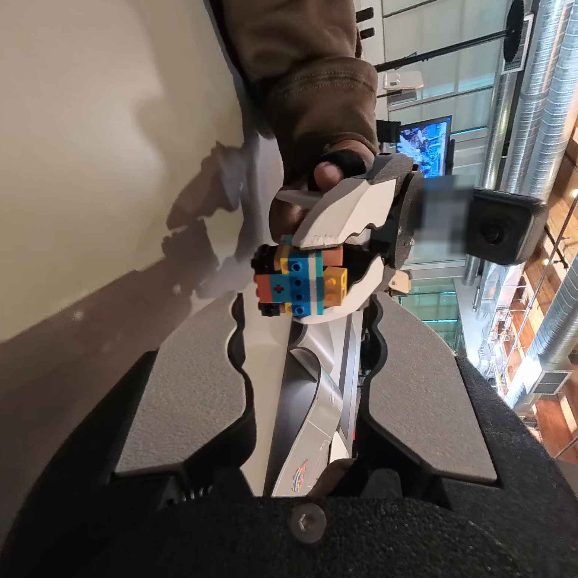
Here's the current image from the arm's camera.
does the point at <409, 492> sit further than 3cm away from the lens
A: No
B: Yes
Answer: B: Yes
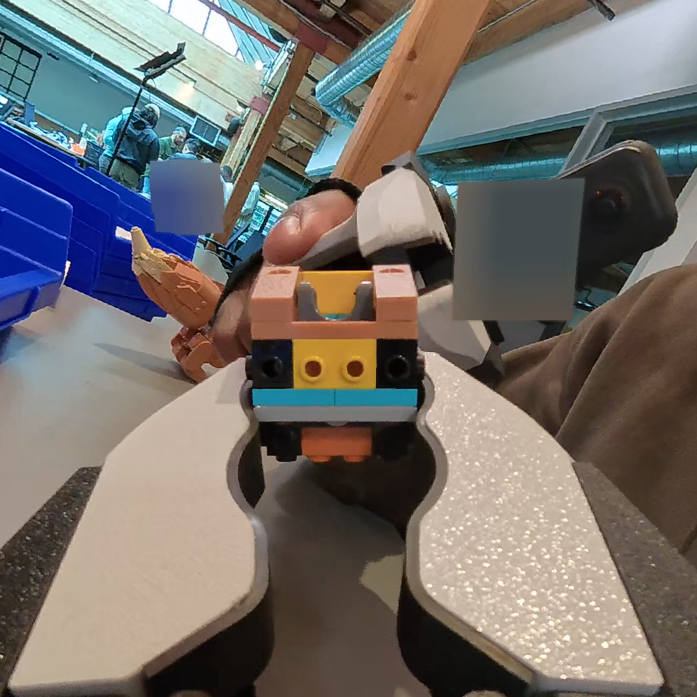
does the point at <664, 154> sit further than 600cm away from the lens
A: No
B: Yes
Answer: A: No
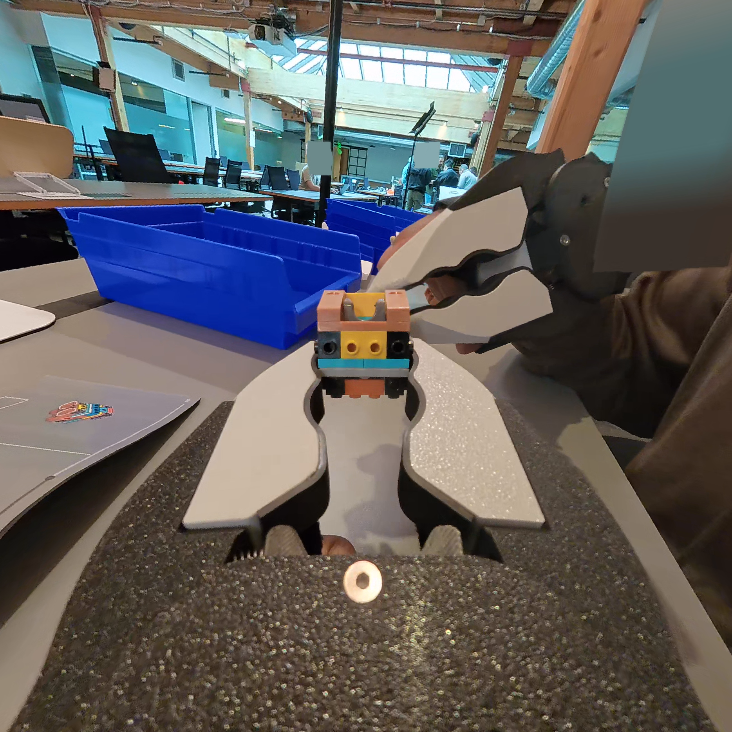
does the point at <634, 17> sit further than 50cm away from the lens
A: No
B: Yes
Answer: B: Yes
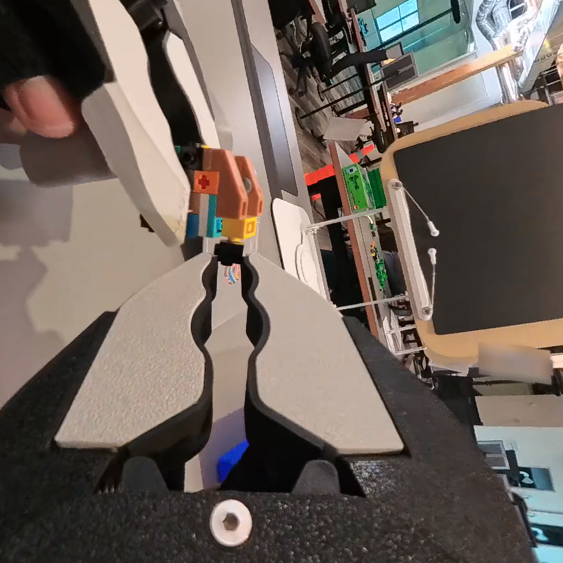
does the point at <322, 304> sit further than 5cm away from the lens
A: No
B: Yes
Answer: B: Yes
